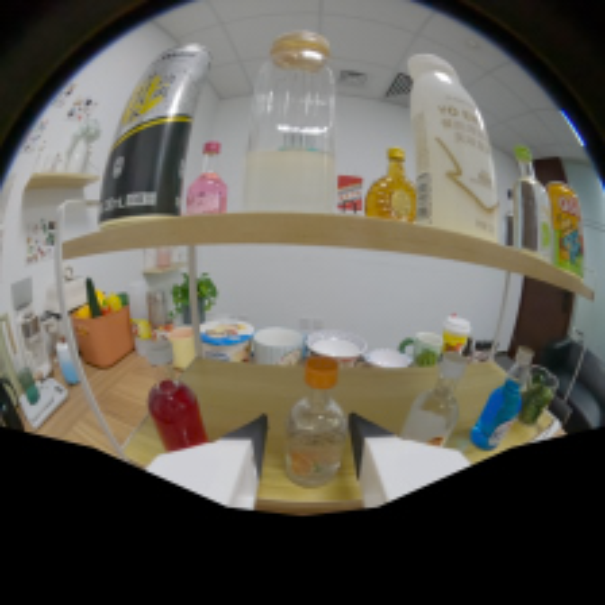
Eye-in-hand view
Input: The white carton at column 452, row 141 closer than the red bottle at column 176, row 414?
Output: yes
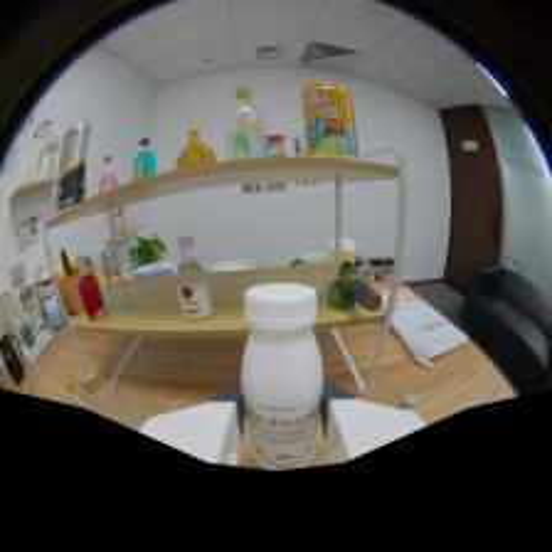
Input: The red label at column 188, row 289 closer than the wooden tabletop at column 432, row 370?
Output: yes
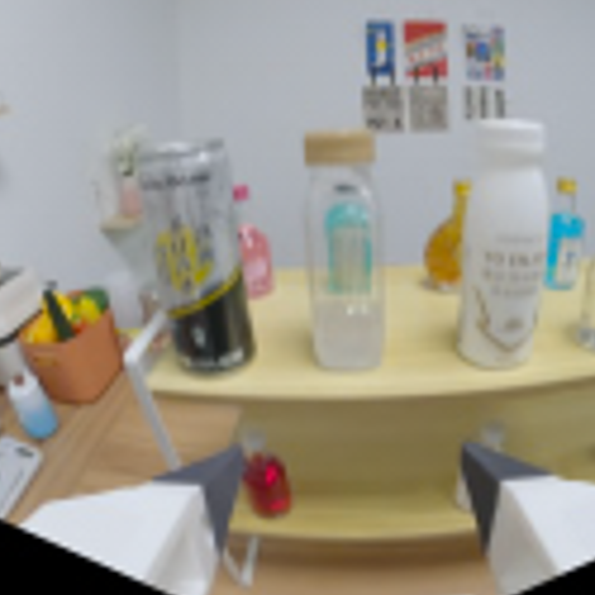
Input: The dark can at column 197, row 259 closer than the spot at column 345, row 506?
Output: yes
